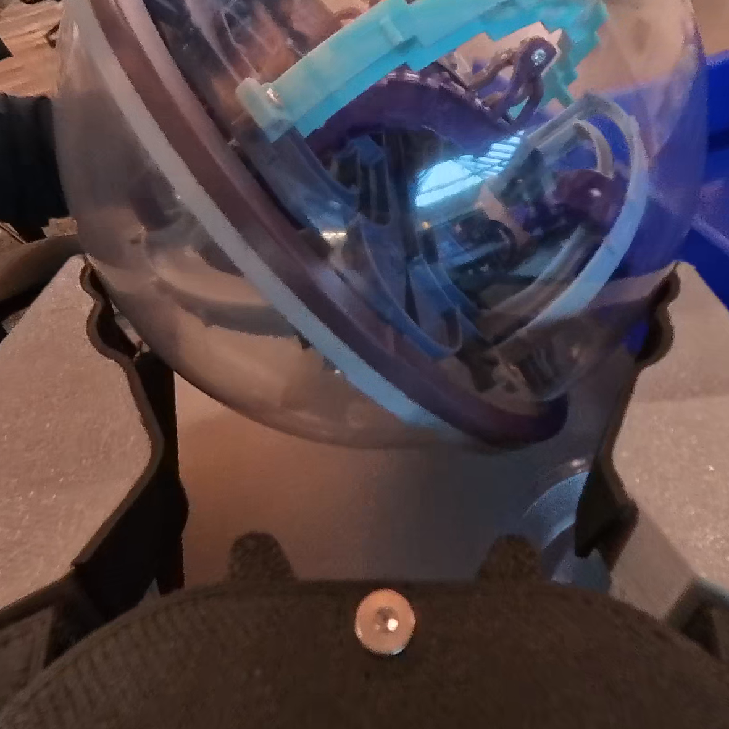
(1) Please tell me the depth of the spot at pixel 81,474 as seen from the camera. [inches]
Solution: 2.9 inches
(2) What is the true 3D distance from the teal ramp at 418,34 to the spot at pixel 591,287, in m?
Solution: 0.053 meters
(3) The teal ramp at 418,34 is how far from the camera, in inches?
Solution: 2.8 inches
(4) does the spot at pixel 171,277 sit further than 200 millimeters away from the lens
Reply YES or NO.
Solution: NO
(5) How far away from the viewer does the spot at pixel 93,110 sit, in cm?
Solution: 7.7 centimeters
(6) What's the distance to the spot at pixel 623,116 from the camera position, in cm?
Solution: 8.2 centimeters
